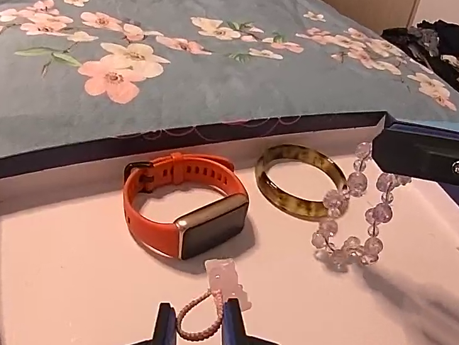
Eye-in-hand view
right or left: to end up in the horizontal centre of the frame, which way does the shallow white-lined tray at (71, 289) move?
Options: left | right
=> right
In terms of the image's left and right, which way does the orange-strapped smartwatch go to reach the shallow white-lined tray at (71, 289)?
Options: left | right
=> left
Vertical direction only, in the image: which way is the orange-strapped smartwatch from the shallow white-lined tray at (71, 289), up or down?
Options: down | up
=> up
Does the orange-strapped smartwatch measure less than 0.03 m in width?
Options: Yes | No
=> No
